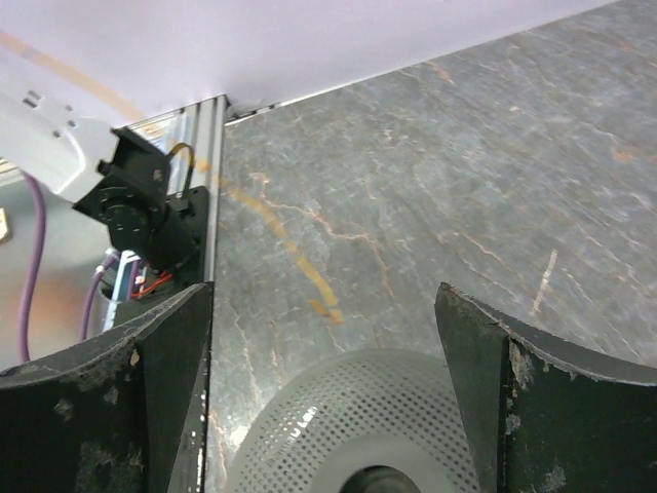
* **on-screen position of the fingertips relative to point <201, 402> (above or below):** Above.
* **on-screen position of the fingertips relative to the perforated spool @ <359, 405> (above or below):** Above.
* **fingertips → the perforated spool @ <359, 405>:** 6 in.
